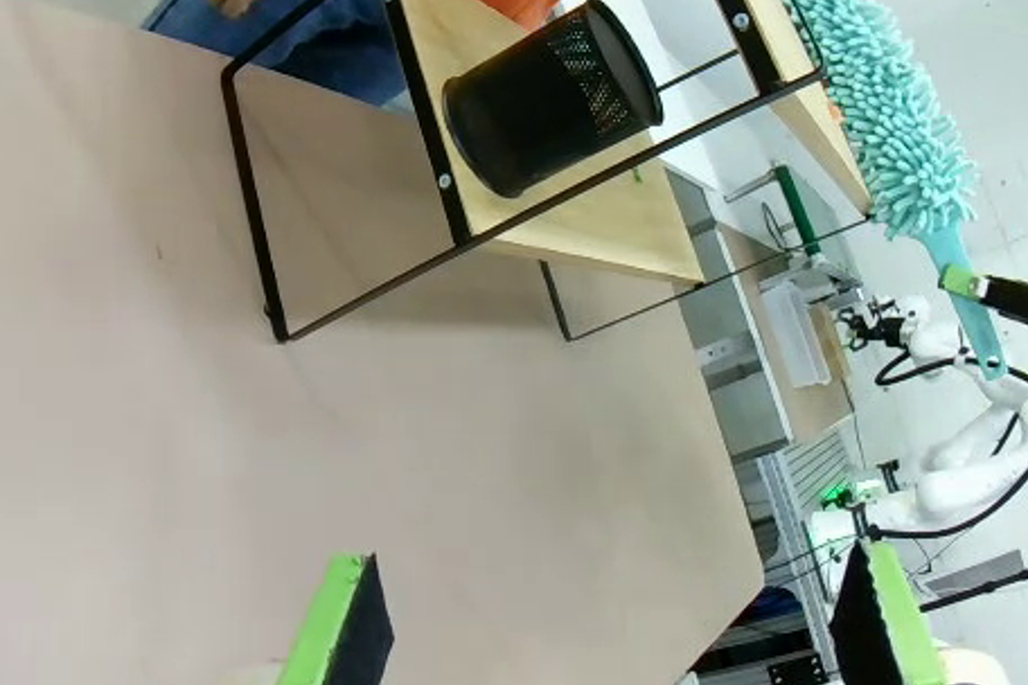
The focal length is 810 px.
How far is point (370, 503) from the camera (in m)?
0.571
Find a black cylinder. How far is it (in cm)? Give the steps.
Pixel: (566, 93)
Endpoints: (461, 155), (639, 52)
Size in the image = sqrt((639 - 461)**2 + (155 - 52)**2) = 206 px
Actual size ~ 10.9 cm
Distance from the camera = focal length * actual size / size in the image = 810 * 10.9 / 206 = 42.9 cm
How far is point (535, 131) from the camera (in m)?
0.410
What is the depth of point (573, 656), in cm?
72.2
